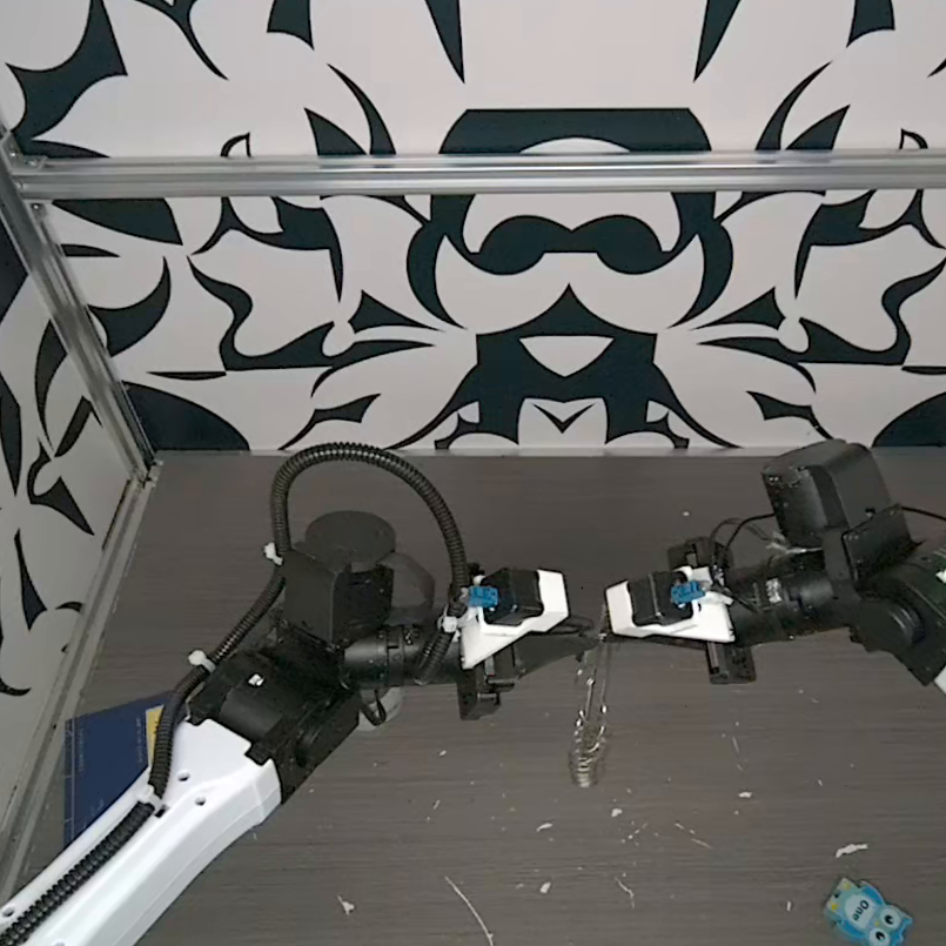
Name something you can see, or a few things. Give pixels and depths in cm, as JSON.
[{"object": "blue owl toy", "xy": [860, 910], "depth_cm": 83.4}]
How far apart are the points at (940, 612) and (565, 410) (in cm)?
78.4
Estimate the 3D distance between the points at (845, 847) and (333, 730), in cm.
58.2
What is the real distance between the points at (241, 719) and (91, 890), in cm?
12.1
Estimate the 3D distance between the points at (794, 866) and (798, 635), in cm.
38.4
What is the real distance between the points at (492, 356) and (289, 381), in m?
0.275
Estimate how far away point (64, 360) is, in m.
1.093
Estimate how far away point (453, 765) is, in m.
0.946
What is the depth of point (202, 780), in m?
0.494
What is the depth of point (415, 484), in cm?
50.3
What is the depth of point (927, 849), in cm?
88.6
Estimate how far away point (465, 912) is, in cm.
84.9
